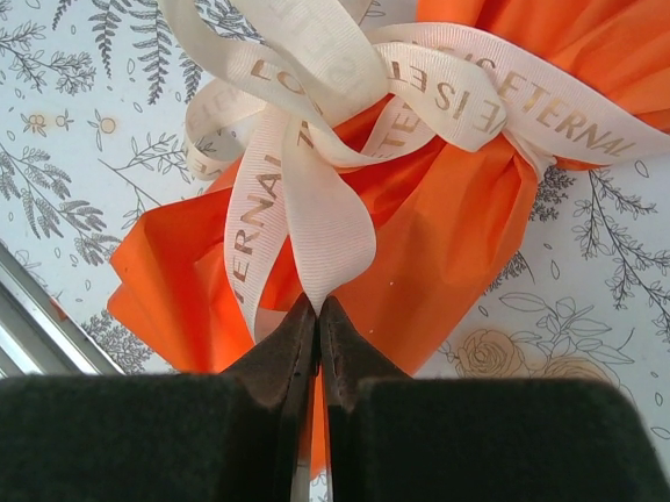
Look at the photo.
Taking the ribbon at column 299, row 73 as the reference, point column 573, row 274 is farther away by 7.0 cm.
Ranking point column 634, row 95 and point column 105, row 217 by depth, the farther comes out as point column 105, row 217.
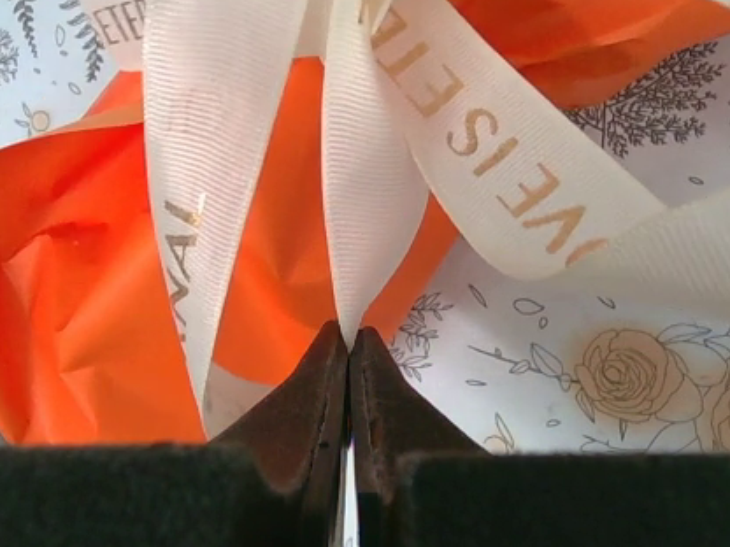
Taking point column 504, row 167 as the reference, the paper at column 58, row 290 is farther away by 6.1 cm.
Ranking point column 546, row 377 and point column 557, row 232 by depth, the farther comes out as point column 546, row 377.
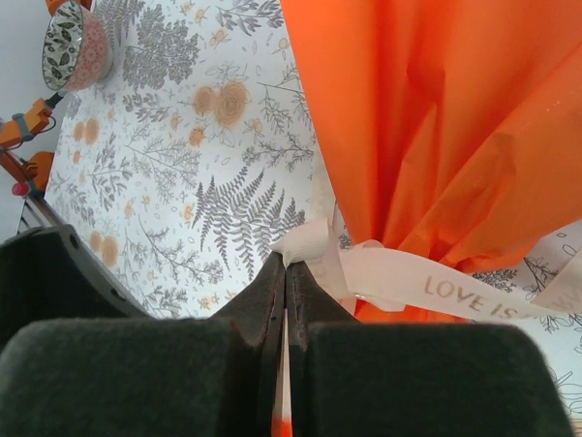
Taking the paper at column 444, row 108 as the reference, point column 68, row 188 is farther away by 38.2 cm.
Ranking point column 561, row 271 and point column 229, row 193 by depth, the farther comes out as point column 229, row 193.
